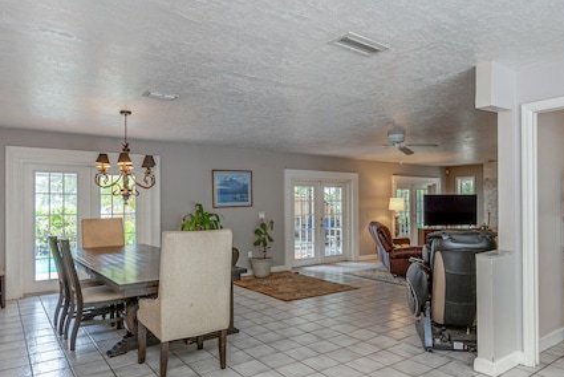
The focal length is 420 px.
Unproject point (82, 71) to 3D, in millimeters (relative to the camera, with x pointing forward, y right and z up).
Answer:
(3248, -1488, 870)

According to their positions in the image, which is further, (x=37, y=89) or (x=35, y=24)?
(x=37, y=89)

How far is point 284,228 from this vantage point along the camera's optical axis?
7897mm

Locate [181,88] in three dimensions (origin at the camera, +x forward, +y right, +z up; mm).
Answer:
(3702, -868, 856)

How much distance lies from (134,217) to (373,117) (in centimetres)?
382

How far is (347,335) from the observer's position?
3.79 m

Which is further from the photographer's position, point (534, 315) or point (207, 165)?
point (207, 165)

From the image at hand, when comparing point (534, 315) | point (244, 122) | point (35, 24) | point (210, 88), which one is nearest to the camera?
point (35, 24)

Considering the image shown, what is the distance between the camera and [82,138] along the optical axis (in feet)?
19.6

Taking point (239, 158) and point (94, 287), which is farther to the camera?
point (239, 158)

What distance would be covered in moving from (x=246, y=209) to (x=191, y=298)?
14.9 ft

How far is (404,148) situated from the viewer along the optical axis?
570cm

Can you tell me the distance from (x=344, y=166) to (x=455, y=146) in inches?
93.8

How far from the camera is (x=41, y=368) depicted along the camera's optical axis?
10.1 ft

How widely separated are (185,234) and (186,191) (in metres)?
4.02

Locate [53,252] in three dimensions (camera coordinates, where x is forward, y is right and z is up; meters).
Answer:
(3.95, -2.14, -0.61)

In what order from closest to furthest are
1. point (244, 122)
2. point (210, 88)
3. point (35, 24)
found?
point (35, 24) → point (210, 88) → point (244, 122)

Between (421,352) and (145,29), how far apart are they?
307 centimetres

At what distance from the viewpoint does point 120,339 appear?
12.4 feet

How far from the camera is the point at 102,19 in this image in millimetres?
2384

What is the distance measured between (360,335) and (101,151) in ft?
14.6

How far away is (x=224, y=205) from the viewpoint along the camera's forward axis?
719 cm

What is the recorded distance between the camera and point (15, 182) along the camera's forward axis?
5495 millimetres
